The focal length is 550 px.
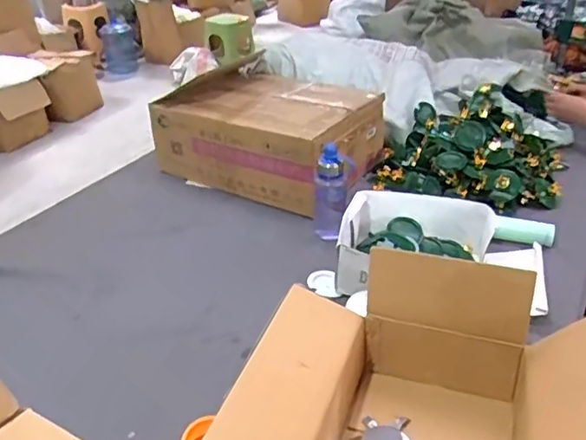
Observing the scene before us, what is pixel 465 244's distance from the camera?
117.2 cm

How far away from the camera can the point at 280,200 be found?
138.6cm

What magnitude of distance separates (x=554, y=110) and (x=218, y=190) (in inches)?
36.28

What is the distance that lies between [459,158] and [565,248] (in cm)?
32.6

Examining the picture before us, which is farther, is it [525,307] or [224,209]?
[224,209]

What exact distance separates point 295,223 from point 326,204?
0.402 ft

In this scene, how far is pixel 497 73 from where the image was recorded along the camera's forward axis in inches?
67.25

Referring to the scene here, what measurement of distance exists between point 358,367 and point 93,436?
447mm

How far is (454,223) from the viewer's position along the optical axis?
117.5cm

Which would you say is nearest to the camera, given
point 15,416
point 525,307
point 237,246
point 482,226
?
point 15,416

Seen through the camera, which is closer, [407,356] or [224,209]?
[407,356]

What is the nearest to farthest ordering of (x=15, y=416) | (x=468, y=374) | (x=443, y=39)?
1. (x=15, y=416)
2. (x=468, y=374)
3. (x=443, y=39)

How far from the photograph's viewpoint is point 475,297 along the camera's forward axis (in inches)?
30.63

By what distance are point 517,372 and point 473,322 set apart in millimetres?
104

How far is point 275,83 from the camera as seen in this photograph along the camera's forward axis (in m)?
1.757

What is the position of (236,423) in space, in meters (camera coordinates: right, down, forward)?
(-0.066, 0.236, 0.637)

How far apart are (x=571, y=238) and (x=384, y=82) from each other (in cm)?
73.9

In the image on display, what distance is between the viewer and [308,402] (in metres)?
0.722

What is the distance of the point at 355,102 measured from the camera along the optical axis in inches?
61.28

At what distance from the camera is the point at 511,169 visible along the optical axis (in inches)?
50.75

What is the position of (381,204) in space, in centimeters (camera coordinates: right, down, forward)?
(19.5, -3.3, 121.0)

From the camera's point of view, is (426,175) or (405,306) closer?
(405,306)

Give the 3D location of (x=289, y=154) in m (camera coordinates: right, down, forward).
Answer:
(-0.009, -0.155, 1.307)
